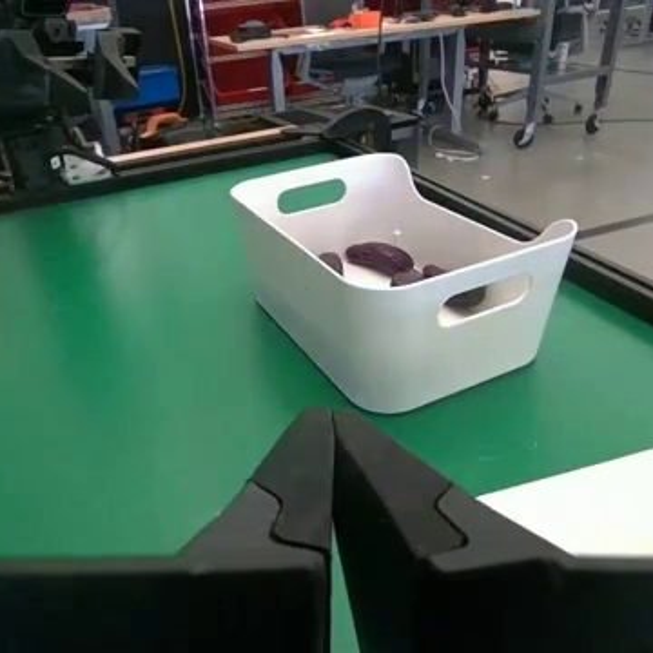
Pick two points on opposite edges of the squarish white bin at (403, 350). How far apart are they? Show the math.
True span ≈ 19.2 cm
Edge pixels: (242, 230), (539, 342)
Span in pixels = √((539 - 242)² + (342 - 230)²) = 317 px
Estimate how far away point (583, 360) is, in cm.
33.9
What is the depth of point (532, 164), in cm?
302.4
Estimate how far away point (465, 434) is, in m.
0.295
